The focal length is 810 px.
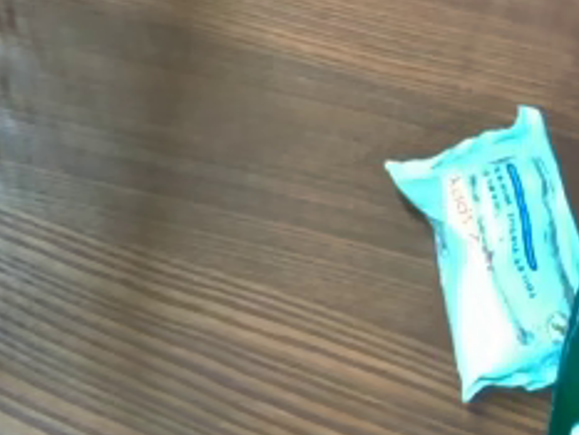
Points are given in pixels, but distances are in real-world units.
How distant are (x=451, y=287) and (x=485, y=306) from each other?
0.058 ft

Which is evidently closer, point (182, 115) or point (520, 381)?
point (520, 381)

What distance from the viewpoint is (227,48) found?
0.440 m

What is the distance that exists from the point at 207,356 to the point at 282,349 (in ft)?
0.121

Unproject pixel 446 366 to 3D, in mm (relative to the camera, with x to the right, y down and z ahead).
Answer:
(74, 73, 409)

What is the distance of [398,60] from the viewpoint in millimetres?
446

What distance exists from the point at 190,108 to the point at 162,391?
148 millimetres

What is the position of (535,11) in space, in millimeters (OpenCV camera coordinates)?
(121, -104, 459)

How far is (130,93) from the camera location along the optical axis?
1.406 feet

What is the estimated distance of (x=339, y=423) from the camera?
39.7cm

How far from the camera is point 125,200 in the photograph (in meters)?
0.414

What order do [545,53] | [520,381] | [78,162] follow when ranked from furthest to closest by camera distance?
[545,53]
[78,162]
[520,381]

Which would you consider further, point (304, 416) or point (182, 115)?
point (182, 115)

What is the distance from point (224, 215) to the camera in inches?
16.42

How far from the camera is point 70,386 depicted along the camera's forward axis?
38.8 cm

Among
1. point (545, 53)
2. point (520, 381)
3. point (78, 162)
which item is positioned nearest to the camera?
point (520, 381)

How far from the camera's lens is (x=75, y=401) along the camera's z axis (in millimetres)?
387

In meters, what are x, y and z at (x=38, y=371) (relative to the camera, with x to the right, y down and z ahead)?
(-0.126, 0.077, 0.388)

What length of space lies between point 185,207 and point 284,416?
11.6 centimetres

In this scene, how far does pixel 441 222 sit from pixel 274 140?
0.095 meters

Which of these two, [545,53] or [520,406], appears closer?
[520,406]

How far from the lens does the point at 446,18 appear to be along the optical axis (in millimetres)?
454

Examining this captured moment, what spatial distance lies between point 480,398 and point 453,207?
9.5 cm
